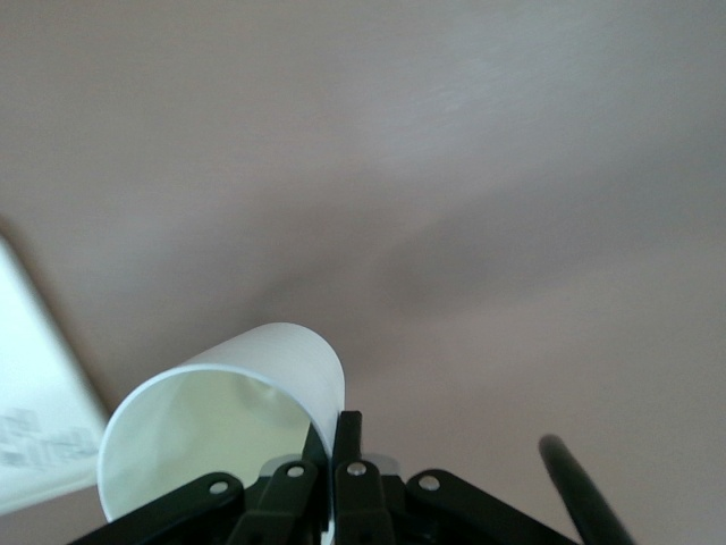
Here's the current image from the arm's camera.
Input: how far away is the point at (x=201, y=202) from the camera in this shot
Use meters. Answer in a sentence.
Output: Looking through the camera, the point at (x=201, y=202) is about 0.295 meters away.
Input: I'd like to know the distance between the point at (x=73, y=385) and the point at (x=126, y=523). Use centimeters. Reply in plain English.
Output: Straight-line distance, the point at (x=73, y=385) to the point at (x=126, y=523): 29.0 centimeters.
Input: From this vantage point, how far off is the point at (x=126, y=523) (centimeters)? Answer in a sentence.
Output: Looking through the camera, the point at (x=126, y=523) is about 9.6 centimeters away.
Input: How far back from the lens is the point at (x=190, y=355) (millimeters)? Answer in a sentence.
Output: From where the picture was taken, the point at (x=190, y=355) is about 324 millimeters away.
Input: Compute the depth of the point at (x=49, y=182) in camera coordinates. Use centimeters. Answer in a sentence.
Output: The point at (x=49, y=182) has a depth from the camera of 29.5 centimeters.
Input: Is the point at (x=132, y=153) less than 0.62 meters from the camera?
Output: Yes
